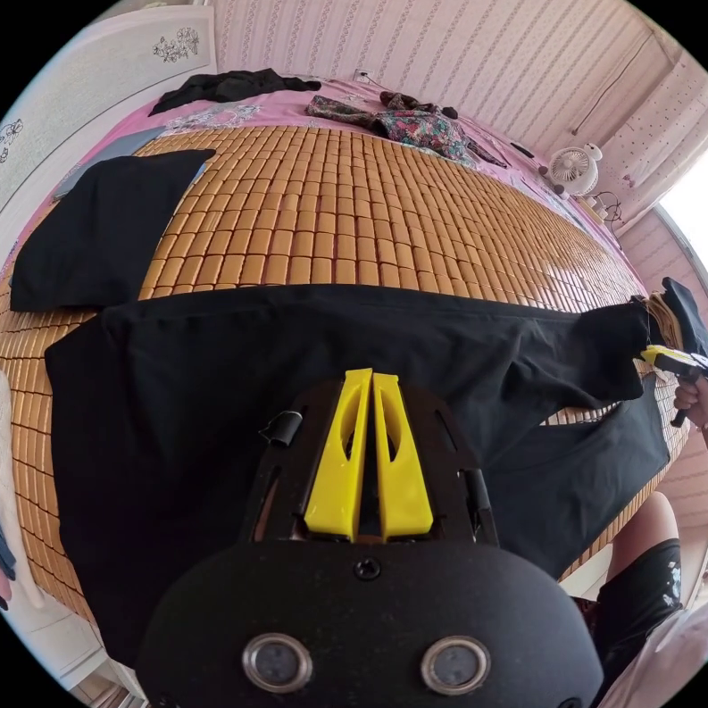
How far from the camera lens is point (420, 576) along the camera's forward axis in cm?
4.0

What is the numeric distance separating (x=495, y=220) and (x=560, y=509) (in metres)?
0.561

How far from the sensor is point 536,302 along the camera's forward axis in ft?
1.232

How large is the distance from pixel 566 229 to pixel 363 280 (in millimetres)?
869

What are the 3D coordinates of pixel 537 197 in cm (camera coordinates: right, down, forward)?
(66.1, -60.1, 67.7)

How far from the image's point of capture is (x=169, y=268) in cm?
25.8

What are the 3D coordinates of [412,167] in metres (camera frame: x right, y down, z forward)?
(0.123, -0.434, 0.483)

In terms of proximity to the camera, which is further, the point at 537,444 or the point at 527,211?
the point at 527,211

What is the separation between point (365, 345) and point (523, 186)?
97.3cm

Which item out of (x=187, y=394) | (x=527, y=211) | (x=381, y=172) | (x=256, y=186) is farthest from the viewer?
(x=527, y=211)

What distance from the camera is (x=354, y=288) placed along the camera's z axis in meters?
0.275

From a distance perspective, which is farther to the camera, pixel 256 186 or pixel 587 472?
pixel 256 186

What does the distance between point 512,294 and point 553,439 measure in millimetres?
241

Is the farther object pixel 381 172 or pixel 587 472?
pixel 381 172

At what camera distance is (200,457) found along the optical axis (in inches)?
6.97

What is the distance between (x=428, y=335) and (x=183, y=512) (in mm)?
293

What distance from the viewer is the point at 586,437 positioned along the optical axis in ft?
0.861

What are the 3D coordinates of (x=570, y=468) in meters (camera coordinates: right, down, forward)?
(0.291, 0.152, 0.237)

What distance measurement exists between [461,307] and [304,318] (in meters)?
0.197

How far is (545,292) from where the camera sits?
0.399 meters

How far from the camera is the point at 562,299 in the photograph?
411 millimetres

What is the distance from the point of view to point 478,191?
0.510 metres

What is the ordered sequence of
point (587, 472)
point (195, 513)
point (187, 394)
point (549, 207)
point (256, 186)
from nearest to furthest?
point (195, 513) < point (187, 394) < point (587, 472) < point (256, 186) < point (549, 207)
